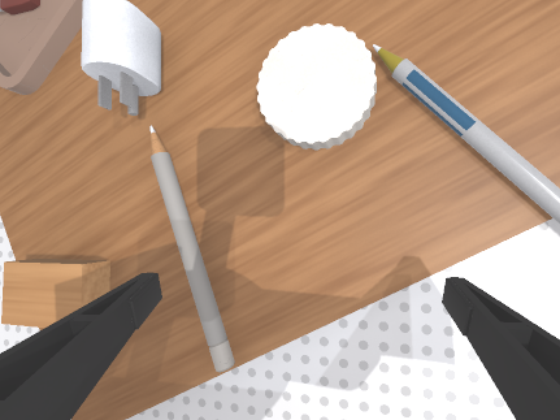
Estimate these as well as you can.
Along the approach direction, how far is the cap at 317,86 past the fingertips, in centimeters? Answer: The cap at 317,86 is 5.4 cm ahead.
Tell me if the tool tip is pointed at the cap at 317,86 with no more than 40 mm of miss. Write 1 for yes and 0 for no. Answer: 0
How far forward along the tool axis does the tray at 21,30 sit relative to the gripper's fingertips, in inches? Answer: About 4.8 in.
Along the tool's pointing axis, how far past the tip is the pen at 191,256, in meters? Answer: Still 0.040 m.
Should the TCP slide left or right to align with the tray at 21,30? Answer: Going by the photo, left.
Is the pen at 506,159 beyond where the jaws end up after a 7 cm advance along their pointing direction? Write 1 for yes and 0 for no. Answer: 0
